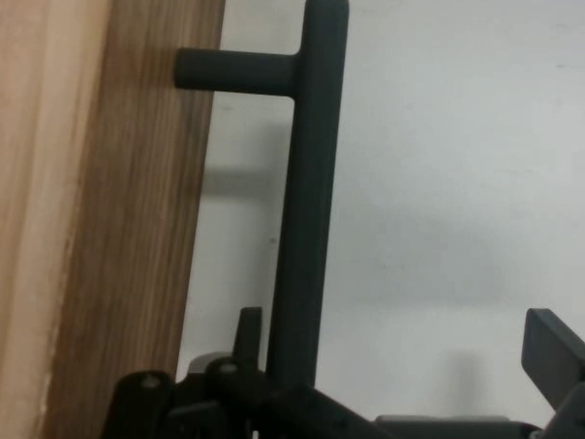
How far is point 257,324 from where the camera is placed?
162 mm

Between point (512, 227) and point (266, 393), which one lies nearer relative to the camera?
point (266, 393)

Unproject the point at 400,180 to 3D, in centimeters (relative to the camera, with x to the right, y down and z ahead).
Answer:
(4.7, -1.7, 25.5)

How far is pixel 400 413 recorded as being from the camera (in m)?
0.237

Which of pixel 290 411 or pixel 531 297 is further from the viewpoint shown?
pixel 531 297

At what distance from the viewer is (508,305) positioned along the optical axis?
0.242 m

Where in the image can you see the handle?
(307,201)

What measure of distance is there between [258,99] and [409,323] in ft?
0.390

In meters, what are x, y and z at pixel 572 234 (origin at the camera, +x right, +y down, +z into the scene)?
(0.116, 0.006, 0.245)

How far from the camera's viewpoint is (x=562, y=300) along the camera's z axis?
0.789ft

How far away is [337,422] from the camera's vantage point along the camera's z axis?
100 mm

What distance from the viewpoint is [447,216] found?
250 mm

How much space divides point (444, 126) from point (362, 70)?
0.146 feet

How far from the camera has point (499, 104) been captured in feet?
0.845

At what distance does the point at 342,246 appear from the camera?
0.251 metres

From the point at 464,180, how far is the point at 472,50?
0.060 m

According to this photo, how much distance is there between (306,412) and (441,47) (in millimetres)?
205
